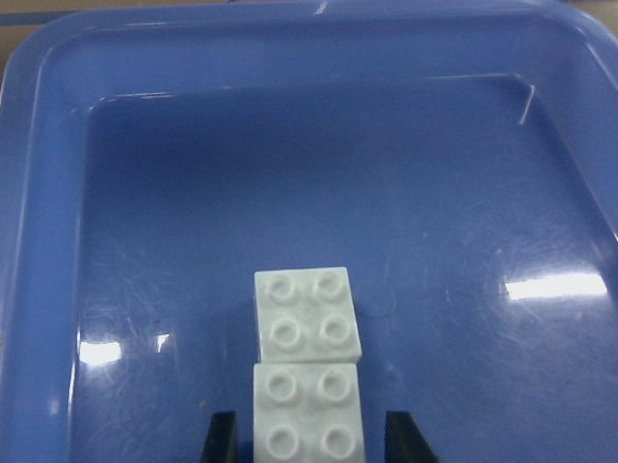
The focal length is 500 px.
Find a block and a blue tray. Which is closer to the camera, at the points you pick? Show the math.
Block: pixel (306, 413), depth ~ 14.8 cm
Blue tray: pixel (424, 146), depth ~ 22.8 cm
Compare the depths: 14.8 < 22.8
Closer: block
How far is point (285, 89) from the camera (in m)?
0.242
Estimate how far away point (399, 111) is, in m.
0.239
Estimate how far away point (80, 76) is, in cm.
22.2
